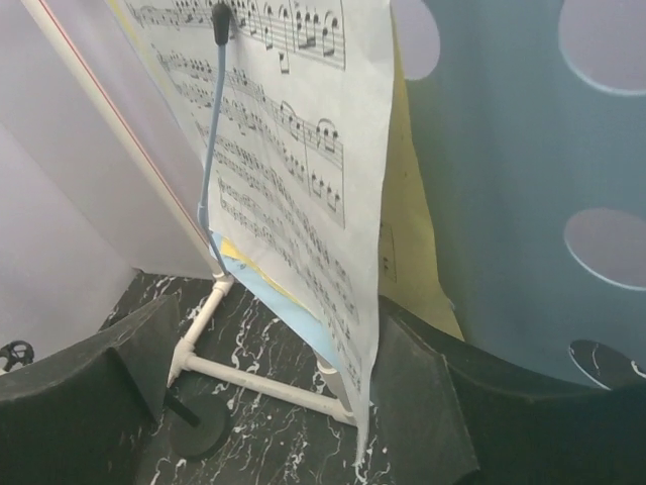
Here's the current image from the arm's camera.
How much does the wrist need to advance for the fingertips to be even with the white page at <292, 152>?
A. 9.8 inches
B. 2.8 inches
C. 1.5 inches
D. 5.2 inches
C
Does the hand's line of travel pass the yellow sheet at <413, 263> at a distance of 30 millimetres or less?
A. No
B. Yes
A
